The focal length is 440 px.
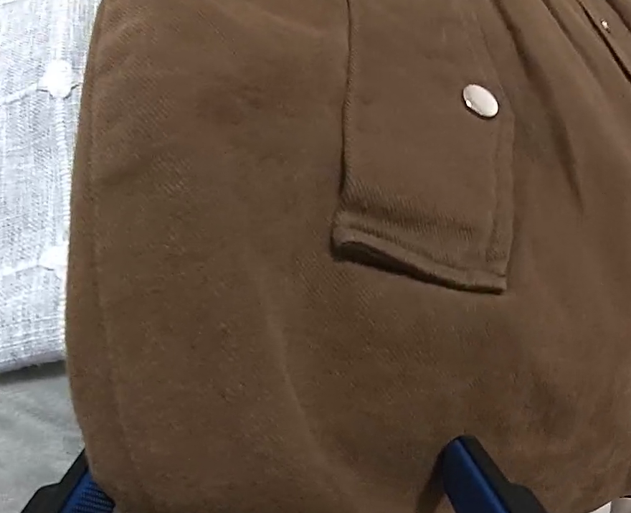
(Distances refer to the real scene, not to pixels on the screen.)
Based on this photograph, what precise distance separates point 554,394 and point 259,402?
0.307 ft

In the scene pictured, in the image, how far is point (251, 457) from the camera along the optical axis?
8.3 centimetres

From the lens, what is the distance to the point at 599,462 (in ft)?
0.41

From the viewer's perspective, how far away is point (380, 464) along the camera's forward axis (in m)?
0.10

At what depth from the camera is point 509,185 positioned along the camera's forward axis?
0.448 ft

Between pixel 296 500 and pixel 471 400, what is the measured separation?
5.7 centimetres

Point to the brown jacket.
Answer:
(300,246)

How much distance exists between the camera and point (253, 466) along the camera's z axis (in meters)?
0.08

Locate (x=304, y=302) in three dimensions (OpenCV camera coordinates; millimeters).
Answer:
(-3, 11, 106)

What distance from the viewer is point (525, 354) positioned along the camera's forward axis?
11.8 cm

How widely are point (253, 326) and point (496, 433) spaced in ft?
0.25

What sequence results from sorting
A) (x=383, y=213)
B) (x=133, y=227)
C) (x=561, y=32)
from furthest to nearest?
(x=561, y=32)
(x=383, y=213)
(x=133, y=227)

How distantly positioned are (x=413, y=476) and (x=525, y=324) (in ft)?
0.18

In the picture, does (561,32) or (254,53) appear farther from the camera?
(561,32)

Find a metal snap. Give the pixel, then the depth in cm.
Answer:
[480, 102], 14.3 cm

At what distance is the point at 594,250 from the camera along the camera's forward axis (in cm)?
14.3

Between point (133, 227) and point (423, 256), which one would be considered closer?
point (133, 227)

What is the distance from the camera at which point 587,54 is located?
183mm

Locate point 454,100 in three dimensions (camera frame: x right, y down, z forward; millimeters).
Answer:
(47, -54, 139)
